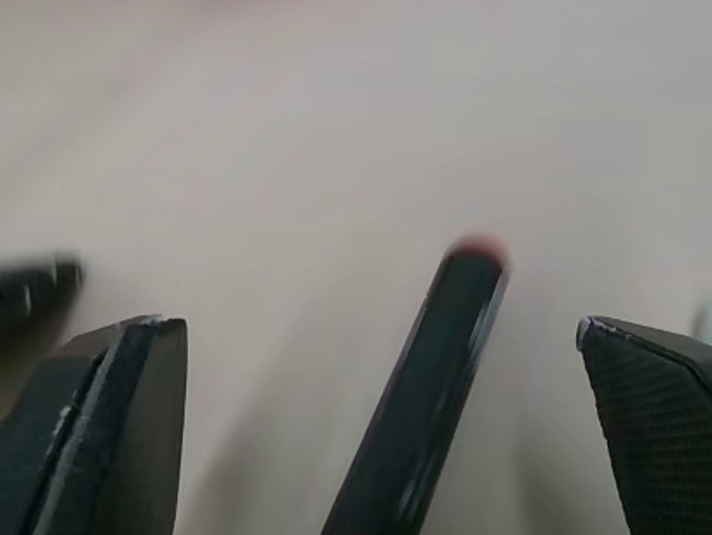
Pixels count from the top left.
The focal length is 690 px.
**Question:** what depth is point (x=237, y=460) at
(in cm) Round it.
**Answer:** Looks like 15 cm.

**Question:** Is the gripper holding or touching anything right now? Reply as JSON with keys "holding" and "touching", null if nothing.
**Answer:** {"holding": null, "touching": null}

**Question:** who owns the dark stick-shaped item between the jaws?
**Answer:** can't tell from the photo

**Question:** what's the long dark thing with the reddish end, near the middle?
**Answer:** looks like a marker or pen

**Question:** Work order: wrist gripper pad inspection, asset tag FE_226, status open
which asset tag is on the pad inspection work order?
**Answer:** The asset tag is FE_226.

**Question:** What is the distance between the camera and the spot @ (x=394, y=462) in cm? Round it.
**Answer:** 13 cm.

